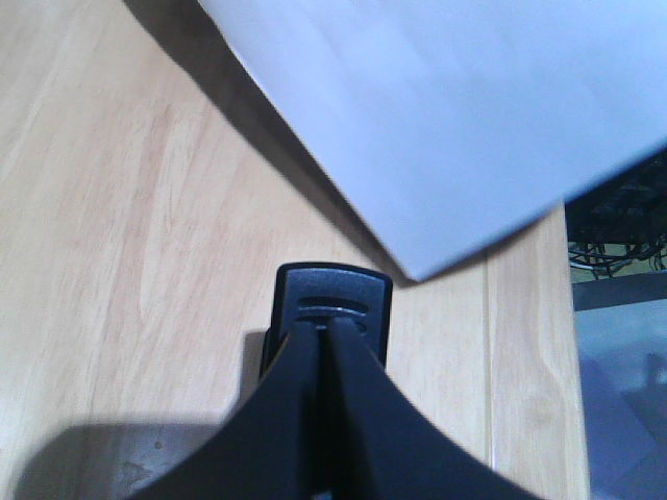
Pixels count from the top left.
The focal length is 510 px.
0.32 metres: is the spot at pixel column 572, row 377 farther than that from the camera?
A) No B) Yes
Answer:
A
how far is it the spot at pixel column 492, row 183 to the spot at pixel column 462, row 81
A) 0.065 metres B) 0.040 metres C) 0.103 metres
Answer:
B
closer one? the spot at pixel column 492, row 183 / the spot at pixel column 303, row 247
A) the spot at pixel column 492, row 183 B) the spot at pixel column 303, row 247
Answer:
A
The spot at pixel column 244, row 283 closer than 0.16 metres to the lens?
A) Yes B) No
Answer:
B
Where along the depth axis is the spot at pixel column 462, row 81, counting from the camera?
A) 0.089 metres B) 0.180 metres
Answer:
B
How far does the camera sit from the spot at pixel column 84, row 366?
A) 0.067 metres B) 0.118 metres C) 0.206 metres
Answer:
C
Estimate the camera's range to the spot at pixel column 128, row 147.
A) 0.515 metres B) 1.059 metres C) 0.251 metres
Answer:
C
